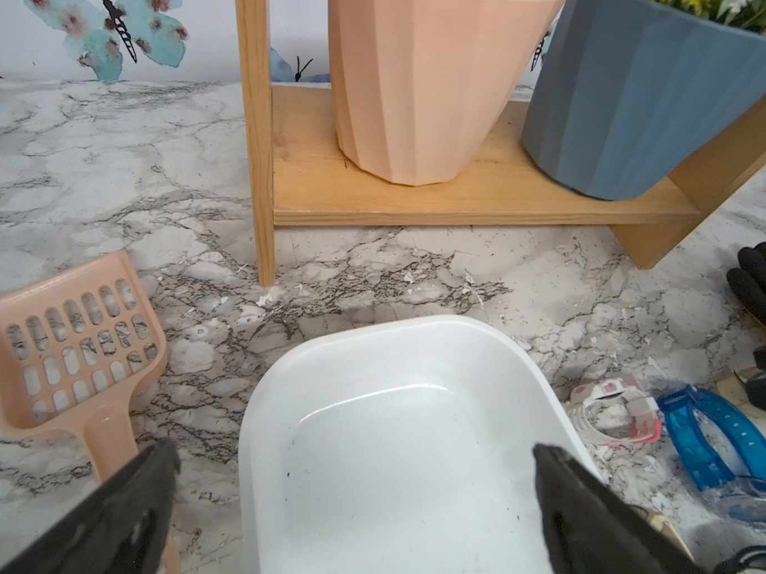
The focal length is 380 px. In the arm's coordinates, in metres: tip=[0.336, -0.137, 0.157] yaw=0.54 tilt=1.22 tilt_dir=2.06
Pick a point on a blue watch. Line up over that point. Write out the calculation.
Blue watch: at (754, 500)
Where the gripper would land: (315, 544)
Offset right in the image ≈ 0.245 m
Offset up in the image ≈ 0.018 m
Image right, in the arm's axes = (cos(yaw), sin(yaw)) = (cos(0.54), sin(0.54)) = (0.858, 0.514)
Image up, in the arm's axes = (-sin(yaw), cos(yaw)) = (-0.514, 0.858)
Move = offset right * image right + offset up * image up = 0.245 * (0.858, 0.514) + 0.018 * (-0.514, 0.858) = (0.201, 0.141) m
Target = tip + move = (0.336, -0.137) + (0.201, 0.141) = (0.537, 0.004) m
Distance to move = sqrt(0.201^2 + 0.141^2) = 0.246 m
Lined up already (within 0.02 m)? 0.246 >= 0.02, so no
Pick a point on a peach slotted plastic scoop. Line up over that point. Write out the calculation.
Peach slotted plastic scoop: at (73, 339)
Where the gripper would land: (315, 544)
Offset right in the image ≈ -0.167 m
Offset up in the image ≈ 0.100 m
Image right, in the arm's axes = (cos(yaw), sin(yaw)) = (cos(0.54), sin(0.54)) = (0.858, 0.514)
Image up, in the arm's axes = (-sin(yaw), cos(yaw)) = (-0.514, 0.858)
Move = offset right * image right + offset up * image up = -0.167 * (0.858, 0.514) + 0.100 * (-0.514, 0.858) = (-0.195, 0.000) m
Target = tip + move = (0.336, -0.137) + (-0.195, 0.000) = (0.141, -0.137) m
Distance to move = sqrt((-0.195)^2 + 0.000^2) = 0.195 m
Lined up already (within 0.02 m)? 0.195 >= 0.02, so no
